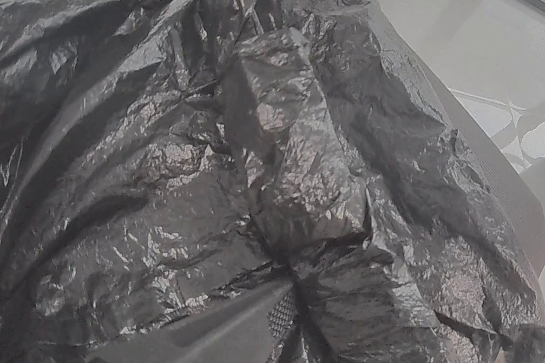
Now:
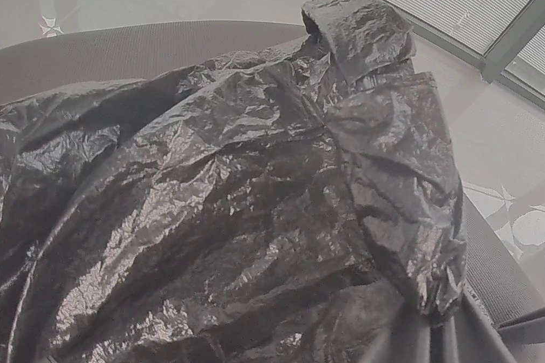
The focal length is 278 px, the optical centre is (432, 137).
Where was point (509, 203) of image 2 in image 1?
[518, 115]
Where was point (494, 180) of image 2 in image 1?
[501, 91]
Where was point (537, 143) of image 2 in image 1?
out of view
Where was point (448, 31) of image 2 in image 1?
out of view
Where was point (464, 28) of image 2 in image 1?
out of view
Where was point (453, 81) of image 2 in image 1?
out of view
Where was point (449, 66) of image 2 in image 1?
out of view
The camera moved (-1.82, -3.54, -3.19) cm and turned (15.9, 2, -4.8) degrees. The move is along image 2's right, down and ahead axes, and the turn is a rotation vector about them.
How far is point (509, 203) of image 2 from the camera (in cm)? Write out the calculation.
Same point in image 1: (518, 115)
Lens distortion: small
Without the rotation = (518, 115) rotated by (-15.9, -2, 4.8) degrees = (507, 200)
Shift in y = 200 − 203 = -3 px, too small to triangulate
Depth by eye ≈ 98.5 cm
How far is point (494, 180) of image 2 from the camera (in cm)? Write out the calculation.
Same point in image 1: (501, 91)
Lens distortion: small
Without the rotation = (501, 91) rotated by (-15.9, -2, 4.8) degrees = (491, 174)
Shift in y = 174 − 180 = -6 px, too small to triangulate
Depth by eye ≈ 102.3 cm
